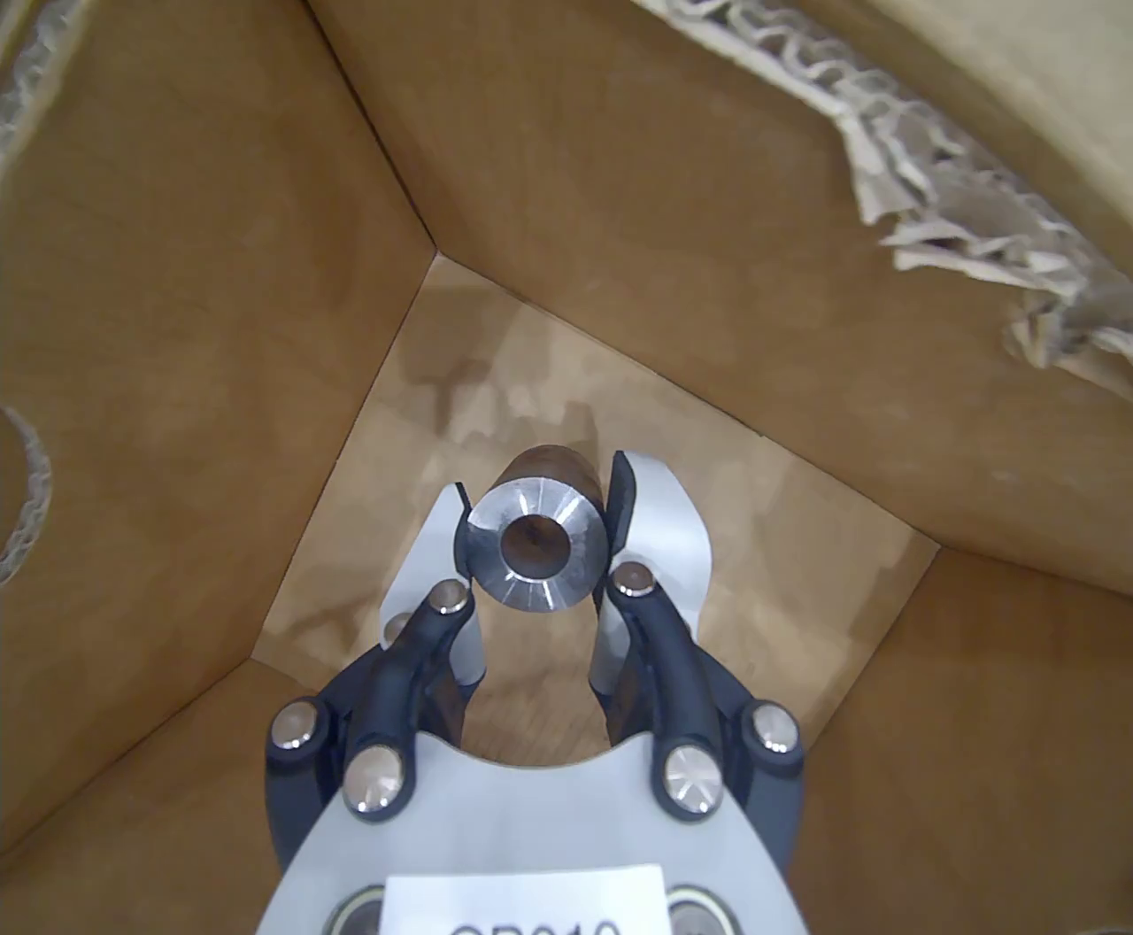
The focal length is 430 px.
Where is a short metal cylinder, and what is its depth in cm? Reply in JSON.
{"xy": [535, 539], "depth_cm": 10.8}
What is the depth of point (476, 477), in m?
0.21
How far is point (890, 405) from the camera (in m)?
0.11
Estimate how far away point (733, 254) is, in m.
0.09
